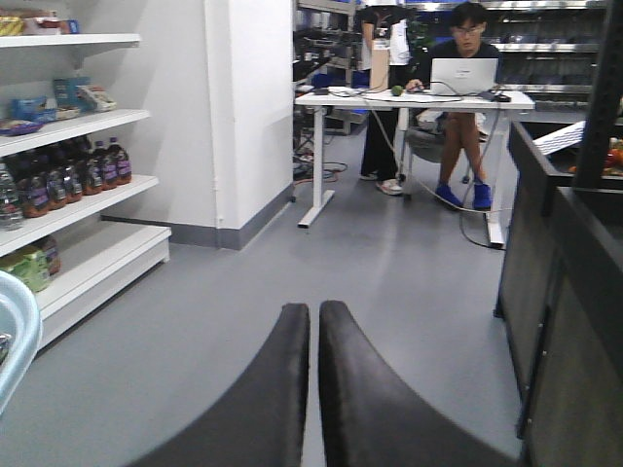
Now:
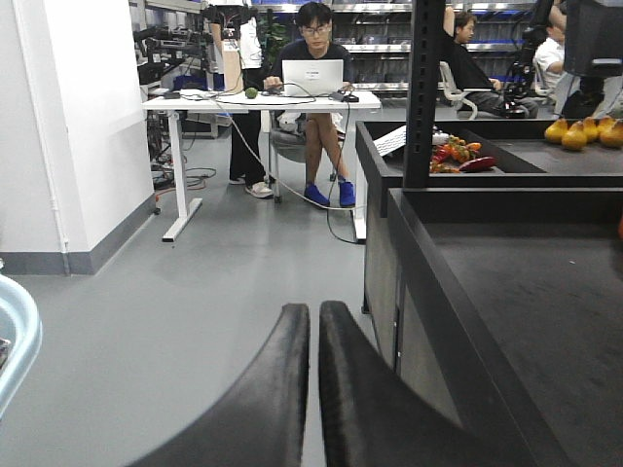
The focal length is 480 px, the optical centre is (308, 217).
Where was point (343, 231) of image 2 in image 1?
[475, 233]
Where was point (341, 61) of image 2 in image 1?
[495, 60]
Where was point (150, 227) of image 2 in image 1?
[287, 213]
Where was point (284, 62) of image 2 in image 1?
[434, 61]
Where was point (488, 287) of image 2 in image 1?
out of view
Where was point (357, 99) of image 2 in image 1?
[509, 99]
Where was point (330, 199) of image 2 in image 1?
[464, 201]
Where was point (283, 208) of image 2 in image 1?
[413, 206]
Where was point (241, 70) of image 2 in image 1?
[389, 68]
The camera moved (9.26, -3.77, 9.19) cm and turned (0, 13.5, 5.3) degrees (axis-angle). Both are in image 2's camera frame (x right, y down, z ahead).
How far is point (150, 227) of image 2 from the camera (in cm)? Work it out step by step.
Same point in image 1: (287, 213)
Lens distortion: small
Without the rotation = (287, 213) rotated by (0, -13.5, -5.3) degrees = (170, 220)
Shift in x = 170 - 150 = 20 px
Pixels from centre = 170 - 308 = -138 px
Depth = (focal length * move right - pixels from centre * move ahead) / shift = (480 * 9.26 - (-138) * 9.19) / 20 = (4444.8 - (-1268.22)) / 20 = 5713.02 / 20 = 285.7 cm
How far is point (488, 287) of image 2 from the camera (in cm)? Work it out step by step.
Same point in image 1: out of view, so can't triangulate
Depth: about 72.5 cm
